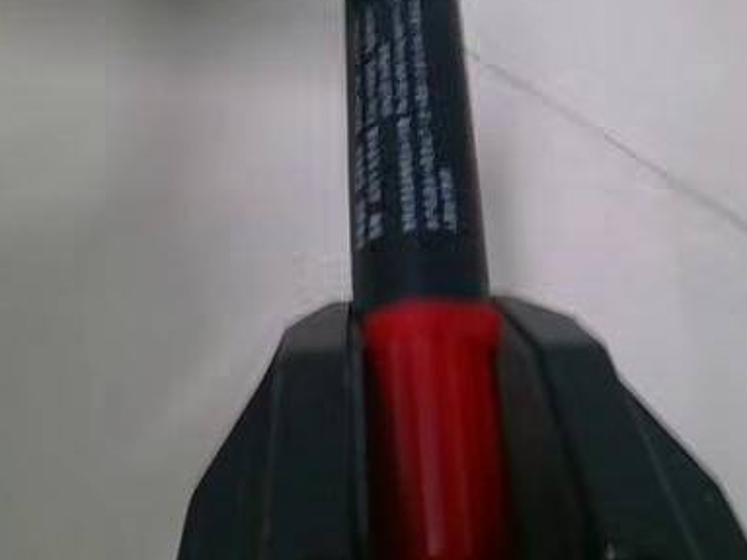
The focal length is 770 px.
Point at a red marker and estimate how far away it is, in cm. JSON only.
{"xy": [439, 518], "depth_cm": 7.3}
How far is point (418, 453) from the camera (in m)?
0.08
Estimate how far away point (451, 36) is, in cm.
10.7
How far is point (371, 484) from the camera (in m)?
0.08
